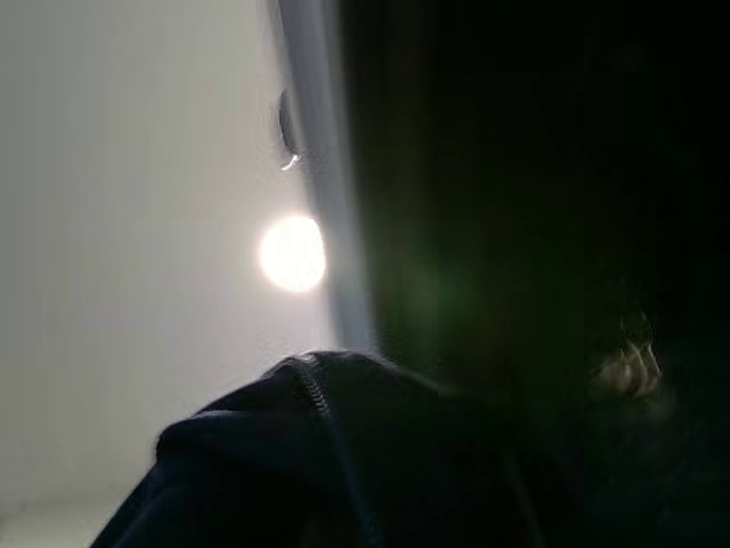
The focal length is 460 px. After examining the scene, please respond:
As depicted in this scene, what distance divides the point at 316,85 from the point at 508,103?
0.051 metres

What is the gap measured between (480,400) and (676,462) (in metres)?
0.055

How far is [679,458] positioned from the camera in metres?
0.096

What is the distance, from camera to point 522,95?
0.121m

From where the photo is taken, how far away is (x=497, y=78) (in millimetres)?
120

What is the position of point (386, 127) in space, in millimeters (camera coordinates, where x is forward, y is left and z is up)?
(122, -5, 38)

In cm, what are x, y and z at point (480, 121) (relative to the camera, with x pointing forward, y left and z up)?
(12.2, -3.0, 3.9)

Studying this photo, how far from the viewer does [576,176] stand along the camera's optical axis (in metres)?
0.124

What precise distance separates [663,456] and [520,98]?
9.1 cm

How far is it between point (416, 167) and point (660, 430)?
0.276ft

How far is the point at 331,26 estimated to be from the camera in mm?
116

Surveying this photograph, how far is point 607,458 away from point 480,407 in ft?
0.152

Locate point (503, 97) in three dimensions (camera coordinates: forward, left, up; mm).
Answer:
(121, -36, 45)

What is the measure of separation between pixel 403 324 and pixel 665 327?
6.7 centimetres

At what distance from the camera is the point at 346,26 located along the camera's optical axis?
115 mm

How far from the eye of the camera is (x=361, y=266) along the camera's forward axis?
13.0 centimetres

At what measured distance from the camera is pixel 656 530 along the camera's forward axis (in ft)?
0.277

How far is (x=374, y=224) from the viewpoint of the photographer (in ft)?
0.419
